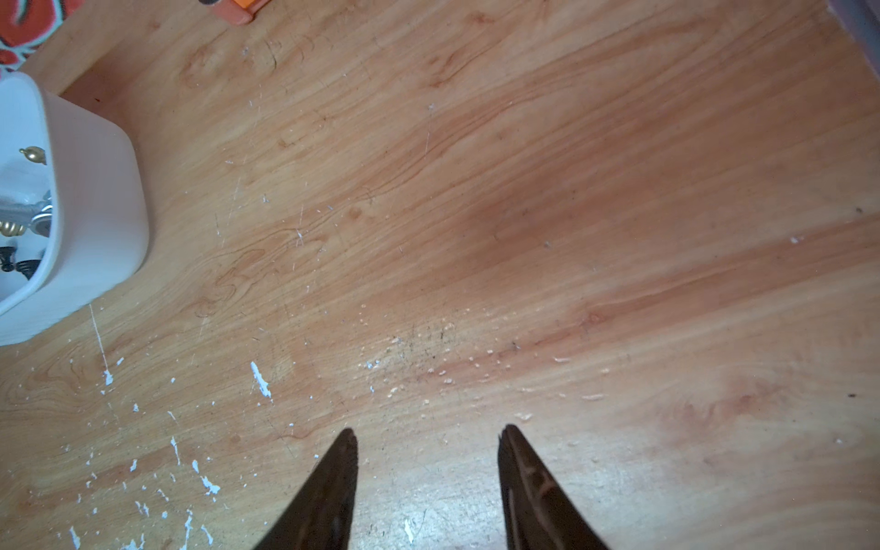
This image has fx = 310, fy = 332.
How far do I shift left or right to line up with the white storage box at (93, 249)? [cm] Left by 25 cm.
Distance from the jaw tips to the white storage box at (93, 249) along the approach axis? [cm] Approx. 15 cm.
